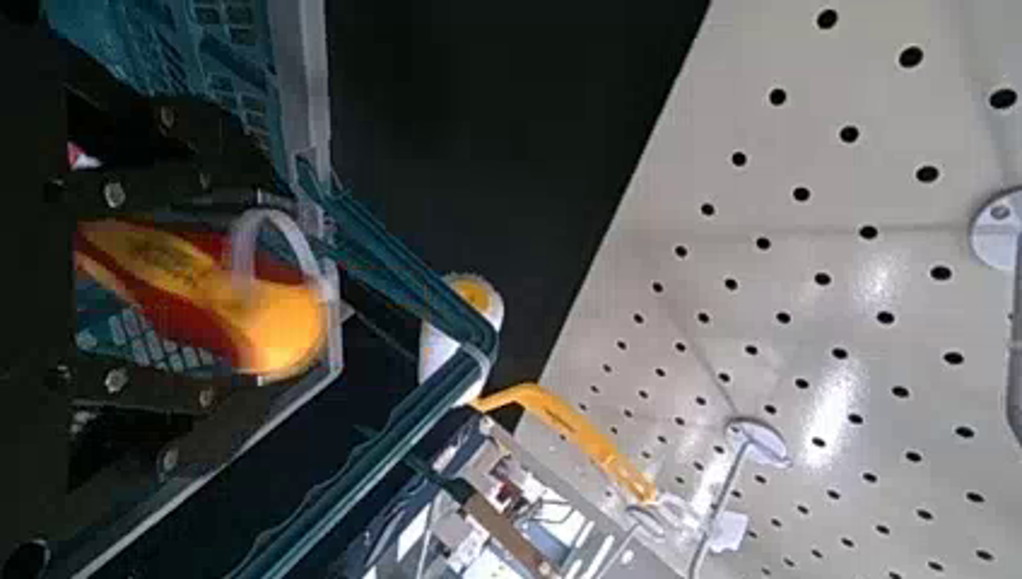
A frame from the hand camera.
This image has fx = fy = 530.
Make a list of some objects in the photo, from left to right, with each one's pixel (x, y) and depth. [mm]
1. teal plastic basket: [263, 61]; 211 mm
2. white bottle with yellow cap: [437, 348]; 282 mm
3. yellow plastic hook: [543, 404]; 294 mm
4. metal pegboard hook: [647, 519]; 432 mm
5. metal pegboard hook: [755, 440]; 301 mm
6. white pegboard: [786, 244]; 229 mm

